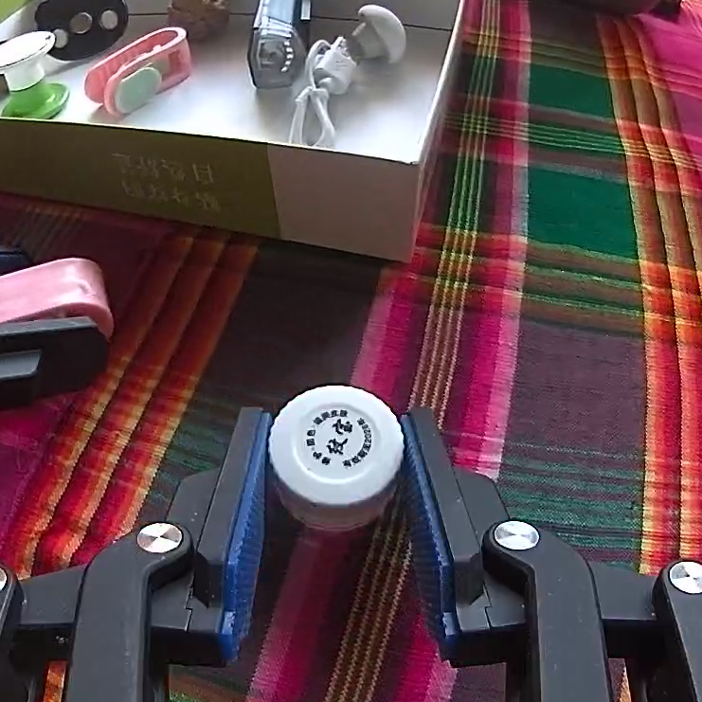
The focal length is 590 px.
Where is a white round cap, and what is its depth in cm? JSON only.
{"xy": [335, 441], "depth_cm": 11.2}
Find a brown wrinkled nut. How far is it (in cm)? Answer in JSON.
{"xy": [199, 9], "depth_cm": 23.6}
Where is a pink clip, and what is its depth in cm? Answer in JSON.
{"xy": [152, 64], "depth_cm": 21.9}
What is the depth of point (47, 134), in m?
0.161
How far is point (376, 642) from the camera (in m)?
0.102
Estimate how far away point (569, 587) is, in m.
0.066
